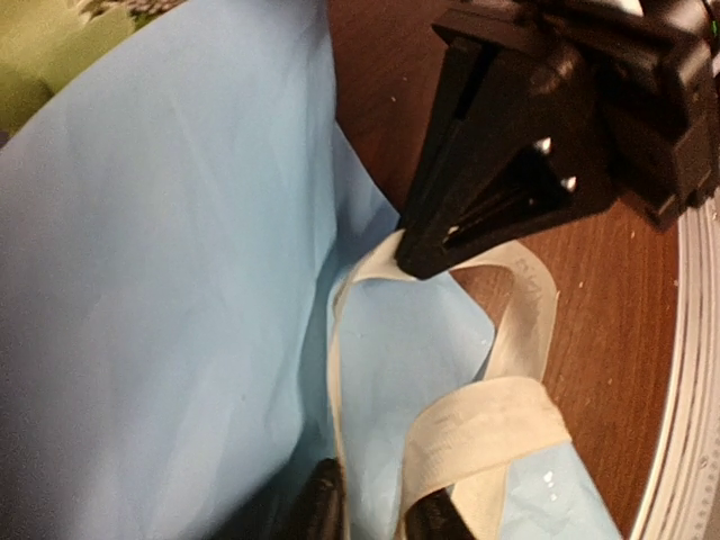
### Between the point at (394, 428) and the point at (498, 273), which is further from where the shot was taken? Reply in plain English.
Ranking the point at (498, 273) and the point at (394, 428) by depth, the farther comes out as the point at (498, 273).

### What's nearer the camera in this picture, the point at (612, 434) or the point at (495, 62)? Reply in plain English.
Measured from the camera, the closer of the point at (612, 434) and the point at (495, 62) is the point at (495, 62).

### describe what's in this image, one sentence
A black robotic gripper pinches an off-white fabric strap next to light blue sheet-like material on a brown wood-look surface, with something green in the top-left corner and a silvery metal strip along the right edge.

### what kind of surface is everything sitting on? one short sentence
It's a reddish-brown wood-look surface.

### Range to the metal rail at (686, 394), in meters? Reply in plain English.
Along the camera's viewing axis, the metal rail at (686, 394) is 0.221 meters out.

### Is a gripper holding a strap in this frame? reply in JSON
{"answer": true}

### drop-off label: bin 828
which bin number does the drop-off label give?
bin 828

